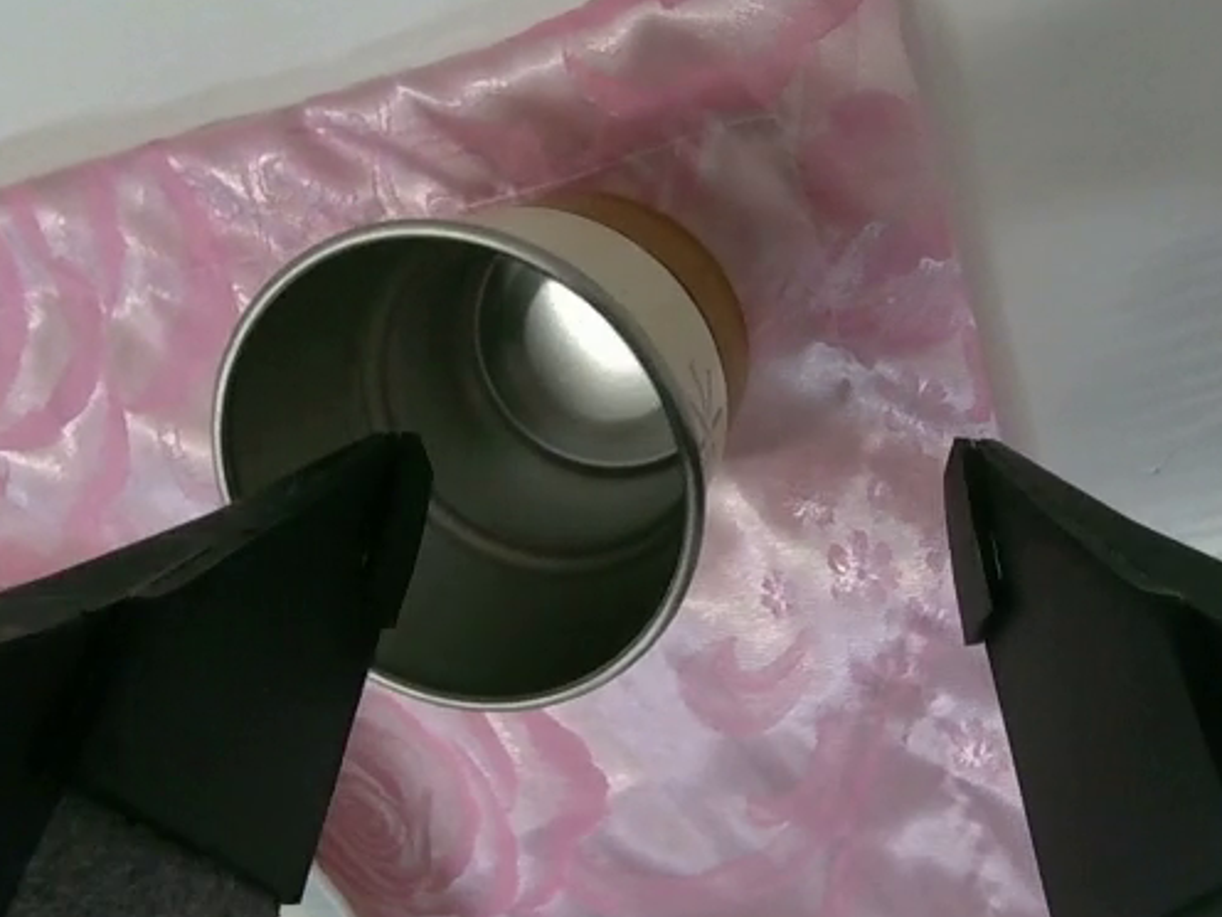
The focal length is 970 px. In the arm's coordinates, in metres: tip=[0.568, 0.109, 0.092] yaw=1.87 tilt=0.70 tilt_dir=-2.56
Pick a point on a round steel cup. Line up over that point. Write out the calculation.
Round steel cup: at (469, 464)
Where the gripper would land: (693, 446)
Gap right in the picture ≈ -0.053 m
Gap up in the picture ≈ -0.016 m
Picture right, in the arm's axes = (cos(yaw), sin(yaw)) = (cos(1.87), sin(1.87)) = (-0.295, 0.956)
Picture up, in the arm's axes = (-sin(yaw), cos(yaw)) = (-0.956, -0.295)
Move = gap right × picture right + gap up × picture up = -0.053 × (-0.295, 0.956) + (-0.016) × (-0.956, -0.295) = (0.031, -0.046) m
New position = tip + move = (0.568, 0.109) + (0.031, -0.046) = (0.599, 0.063) m
Length of the move = √(0.031² + (-0.046)²) = 0.055 m
Lined up already (within 0.02 m)? 0.055 ≥ 0.02, so no
